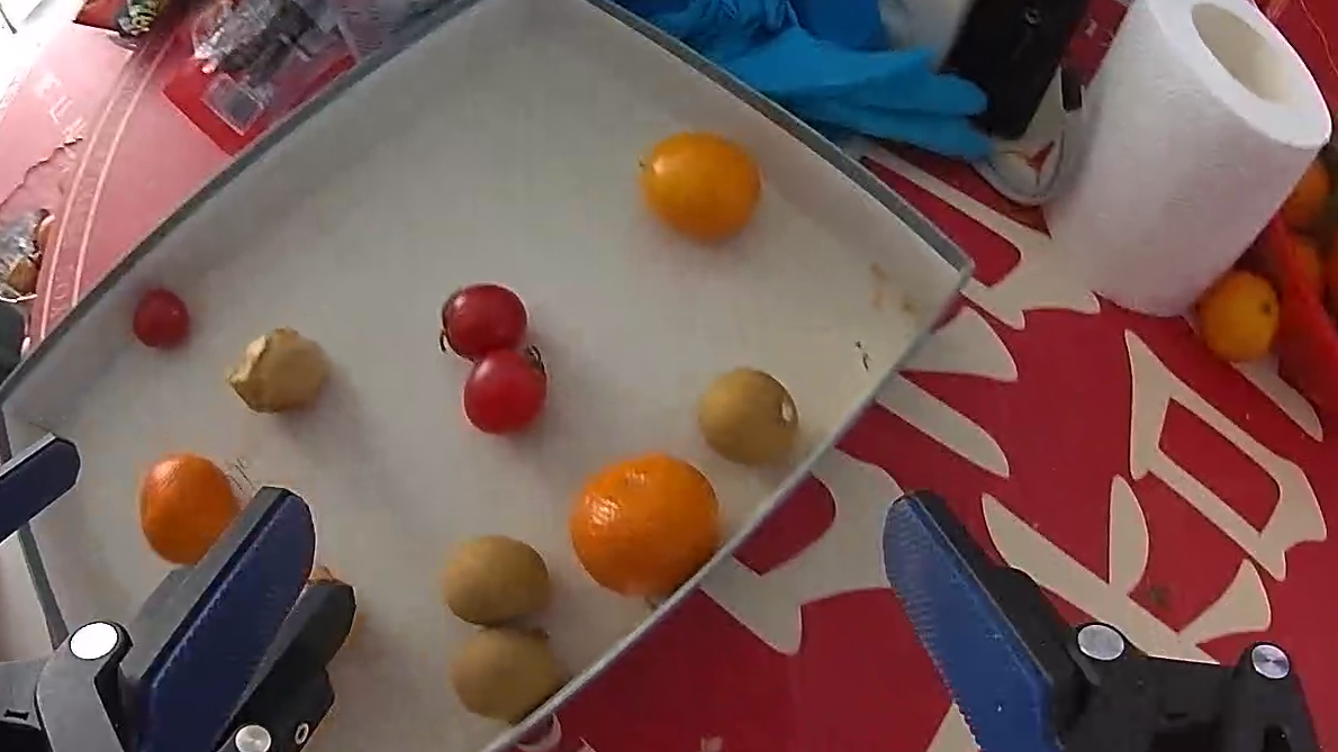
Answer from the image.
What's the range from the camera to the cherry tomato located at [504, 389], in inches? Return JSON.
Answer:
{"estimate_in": 7.4}
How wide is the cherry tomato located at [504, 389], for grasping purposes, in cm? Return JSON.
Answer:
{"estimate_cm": 2.4}
